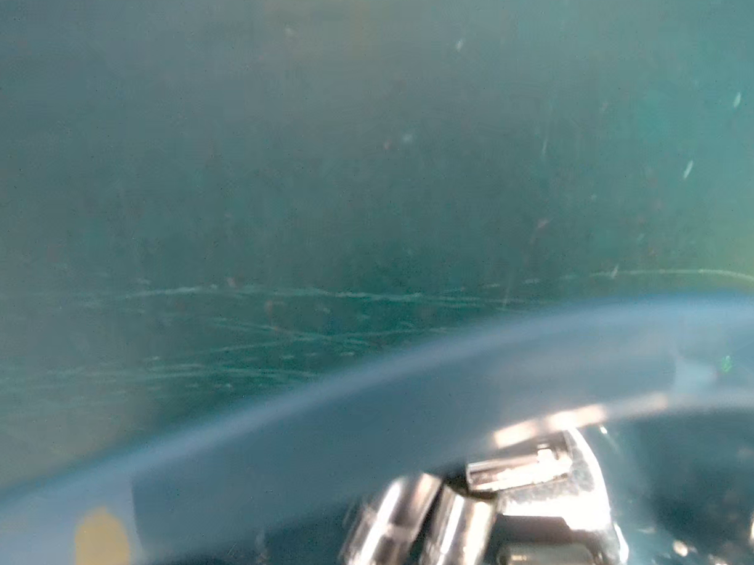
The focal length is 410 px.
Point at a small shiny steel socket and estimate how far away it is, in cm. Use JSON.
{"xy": [385, 529], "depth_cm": 8.2}
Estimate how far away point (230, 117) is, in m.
0.071
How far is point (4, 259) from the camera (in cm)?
7.1
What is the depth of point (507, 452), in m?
0.087
